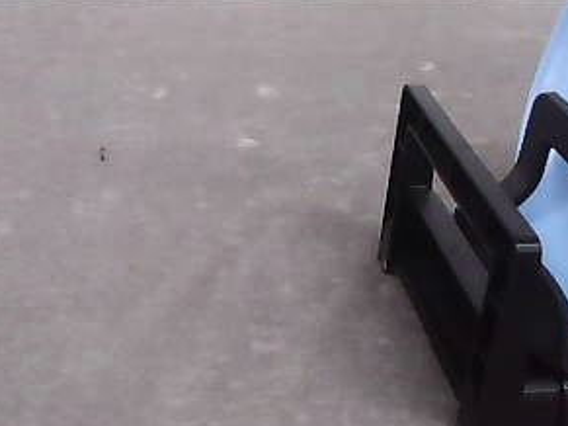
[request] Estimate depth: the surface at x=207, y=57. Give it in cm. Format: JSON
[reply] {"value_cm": 58.9}
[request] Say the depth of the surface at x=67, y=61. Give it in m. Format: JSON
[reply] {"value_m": 0.573}
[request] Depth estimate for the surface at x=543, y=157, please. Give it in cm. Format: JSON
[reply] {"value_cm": 35.1}
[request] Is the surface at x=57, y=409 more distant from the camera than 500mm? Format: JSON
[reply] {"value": false}
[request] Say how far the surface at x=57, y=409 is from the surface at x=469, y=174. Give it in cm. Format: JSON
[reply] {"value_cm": 15.7}
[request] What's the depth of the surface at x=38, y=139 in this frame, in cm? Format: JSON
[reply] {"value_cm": 47.4}
